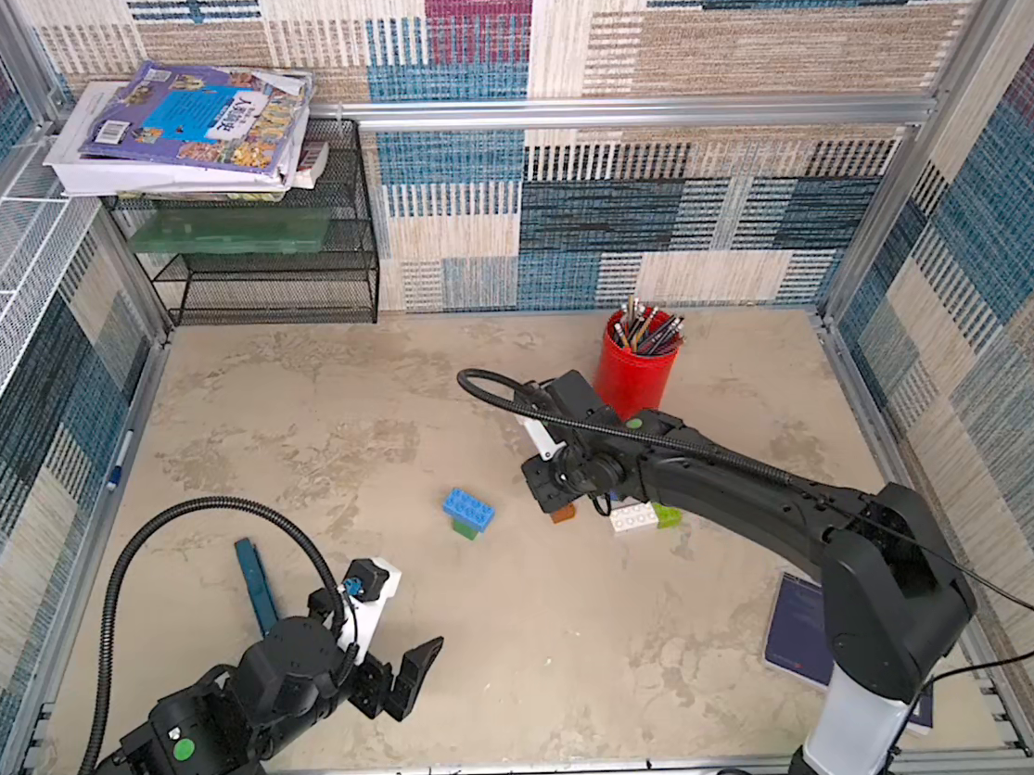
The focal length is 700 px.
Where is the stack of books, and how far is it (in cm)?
(168, 132), 80.6 cm
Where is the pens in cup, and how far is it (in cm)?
(647, 330), 103.9 cm
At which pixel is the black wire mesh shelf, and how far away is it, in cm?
(303, 252), 96.1 cm
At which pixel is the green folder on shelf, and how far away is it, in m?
(148, 230), 1.004 m
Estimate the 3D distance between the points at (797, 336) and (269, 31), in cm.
95.3
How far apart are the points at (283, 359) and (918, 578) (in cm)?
94.3
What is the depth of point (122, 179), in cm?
80.5
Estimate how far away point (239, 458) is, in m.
1.055
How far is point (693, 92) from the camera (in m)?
0.962
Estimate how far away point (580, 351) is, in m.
1.191
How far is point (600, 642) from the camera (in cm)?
87.4
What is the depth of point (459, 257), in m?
1.188
